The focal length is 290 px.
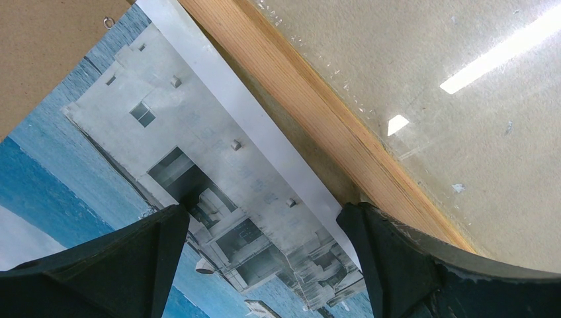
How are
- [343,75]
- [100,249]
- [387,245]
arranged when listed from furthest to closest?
[343,75]
[387,245]
[100,249]

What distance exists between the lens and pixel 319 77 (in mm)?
131

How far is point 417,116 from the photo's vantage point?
0.443 ft

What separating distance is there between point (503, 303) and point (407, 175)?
9.8cm

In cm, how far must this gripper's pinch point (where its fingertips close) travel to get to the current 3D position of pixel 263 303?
6.5

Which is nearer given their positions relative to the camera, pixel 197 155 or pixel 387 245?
pixel 387 245

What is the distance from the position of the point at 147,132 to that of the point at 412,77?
0.128 meters

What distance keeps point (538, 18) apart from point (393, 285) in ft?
0.420

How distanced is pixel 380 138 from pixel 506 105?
6.0 cm

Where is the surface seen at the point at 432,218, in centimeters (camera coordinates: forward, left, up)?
(14.1, -7.4, -2.8)

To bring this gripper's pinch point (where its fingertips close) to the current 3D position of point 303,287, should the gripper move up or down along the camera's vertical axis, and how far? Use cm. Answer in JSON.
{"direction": "down", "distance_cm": 4.9}

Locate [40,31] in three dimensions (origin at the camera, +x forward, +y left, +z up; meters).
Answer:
(0.124, 0.107, 0.057)

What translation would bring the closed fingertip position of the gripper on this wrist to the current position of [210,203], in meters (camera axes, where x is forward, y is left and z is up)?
(0.001, 0.031, 0.003)

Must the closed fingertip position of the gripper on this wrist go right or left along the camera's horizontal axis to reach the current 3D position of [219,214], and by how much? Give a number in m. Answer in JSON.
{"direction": "left", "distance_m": 0.027}

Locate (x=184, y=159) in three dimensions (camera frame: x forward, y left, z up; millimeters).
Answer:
(142, 50, 1)

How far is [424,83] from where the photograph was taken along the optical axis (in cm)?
13.0

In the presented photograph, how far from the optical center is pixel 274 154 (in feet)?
0.459

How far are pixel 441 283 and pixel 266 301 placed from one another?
0.406 ft

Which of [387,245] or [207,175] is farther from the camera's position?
[207,175]

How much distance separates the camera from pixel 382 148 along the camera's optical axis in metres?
0.139

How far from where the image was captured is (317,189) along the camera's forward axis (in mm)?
146

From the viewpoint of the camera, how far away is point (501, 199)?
14.8 centimetres

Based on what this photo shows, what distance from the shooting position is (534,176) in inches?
5.65

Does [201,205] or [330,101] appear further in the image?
[201,205]

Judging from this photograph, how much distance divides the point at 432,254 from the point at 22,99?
0.184m

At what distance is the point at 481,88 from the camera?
13.0 cm

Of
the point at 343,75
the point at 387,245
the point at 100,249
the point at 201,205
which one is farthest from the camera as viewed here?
the point at 201,205
